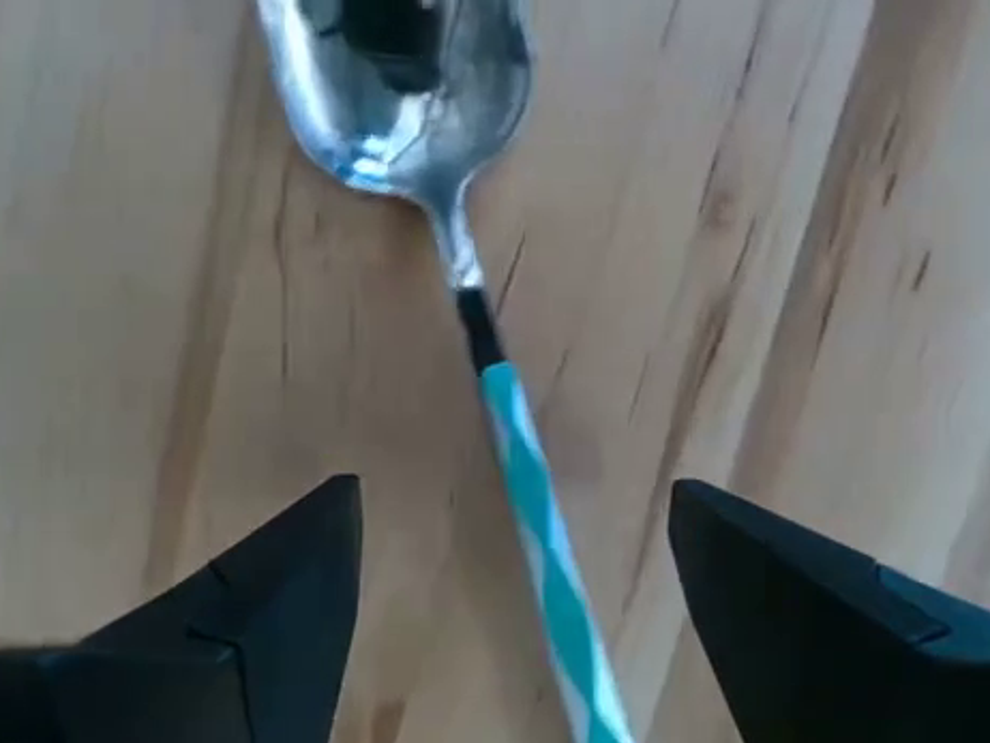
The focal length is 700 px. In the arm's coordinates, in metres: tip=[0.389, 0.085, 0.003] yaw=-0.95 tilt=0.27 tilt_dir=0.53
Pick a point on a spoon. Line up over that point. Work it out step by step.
Spoon: pixel (521, 461)
Spot straight below the gripper: (537, 503)
Offset right in the image ~ -0.003 m
Offset up in the image ~ 0.007 m
Image right, in the arm's axes = (cos(yaw), sin(yaw)) = (cos(-0.95), sin(-0.95)) = (0.582, -0.813)
Image up, in the arm's axes = (-sin(yaw), cos(yaw)) = (0.813, 0.582)
Move = offset right * image right + offset up * image up = -0.003 * (0.582, -0.813) + 0.007 * (0.813, 0.582) = (0.004, 0.007) m
New position = tip + move = (0.389, 0.085) + (0.004, 0.007) = (0.393, 0.092) m
Length of the move = sqrt(0.004**2 + 0.007**2) = 0.008 m
Already lined up (within 0.02 m)? 0.008 < 0.02, so yes
